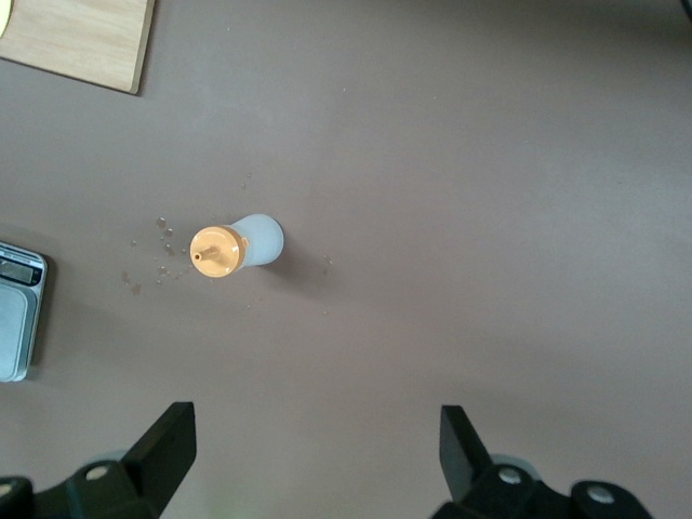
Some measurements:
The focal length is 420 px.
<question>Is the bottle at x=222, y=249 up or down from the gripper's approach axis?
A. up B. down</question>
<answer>A.</answer>
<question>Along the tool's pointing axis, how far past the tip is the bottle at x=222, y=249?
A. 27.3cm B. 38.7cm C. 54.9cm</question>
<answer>A.</answer>
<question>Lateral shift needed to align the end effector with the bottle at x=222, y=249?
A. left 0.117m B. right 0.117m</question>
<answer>A.</answer>
